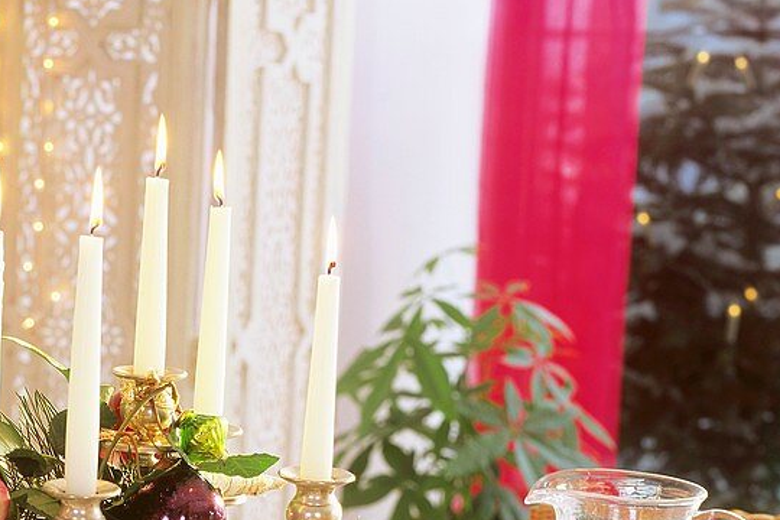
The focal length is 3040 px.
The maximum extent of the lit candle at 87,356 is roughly 0.7 feet.
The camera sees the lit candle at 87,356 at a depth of 6.3 feet.
